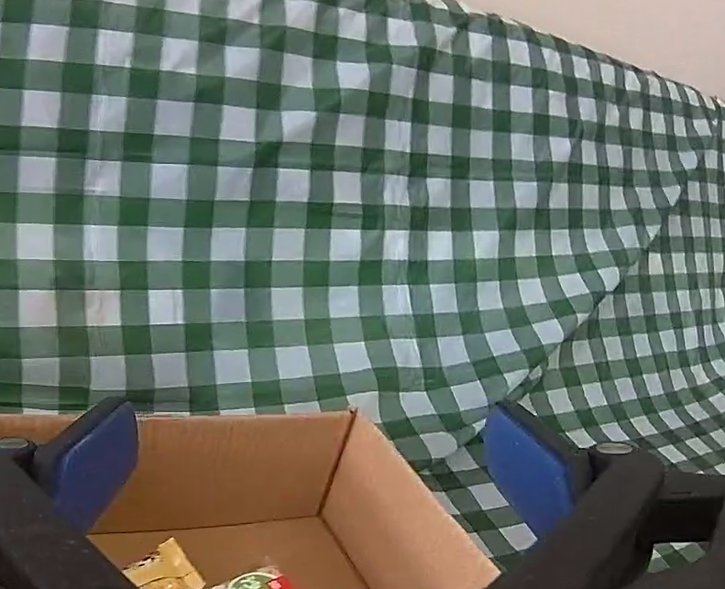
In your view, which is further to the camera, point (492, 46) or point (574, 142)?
point (574, 142)

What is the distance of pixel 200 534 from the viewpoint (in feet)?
1.516

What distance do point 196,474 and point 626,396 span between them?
2.034ft

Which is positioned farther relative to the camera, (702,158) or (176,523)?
(702,158)

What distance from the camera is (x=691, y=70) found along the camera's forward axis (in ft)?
3.689

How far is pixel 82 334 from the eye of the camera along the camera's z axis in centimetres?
56.2

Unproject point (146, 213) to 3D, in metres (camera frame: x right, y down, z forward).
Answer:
(-0.197, -0.072, 0.597)

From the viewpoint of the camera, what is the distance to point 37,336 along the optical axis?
0.536 meters

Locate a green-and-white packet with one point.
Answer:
(256, 585)

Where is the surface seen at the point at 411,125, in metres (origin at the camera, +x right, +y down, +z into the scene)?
(0.053, -0.181, 0.719)

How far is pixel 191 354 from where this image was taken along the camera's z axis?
62.6 centimetres

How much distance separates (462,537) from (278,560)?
5.86 inches

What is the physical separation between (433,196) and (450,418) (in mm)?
242

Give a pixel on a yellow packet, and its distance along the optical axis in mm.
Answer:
[164,565], 387 mm

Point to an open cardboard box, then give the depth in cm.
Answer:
[233,478], 45.9 cm

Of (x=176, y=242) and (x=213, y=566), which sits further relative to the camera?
(x=176, y=242)

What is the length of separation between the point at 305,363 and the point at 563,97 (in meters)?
0.476

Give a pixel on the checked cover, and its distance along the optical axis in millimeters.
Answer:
(187, 203), 613 millimeters

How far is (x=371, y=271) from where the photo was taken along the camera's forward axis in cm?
71.5

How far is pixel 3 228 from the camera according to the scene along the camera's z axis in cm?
52.6

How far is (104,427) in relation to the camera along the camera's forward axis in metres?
0.120
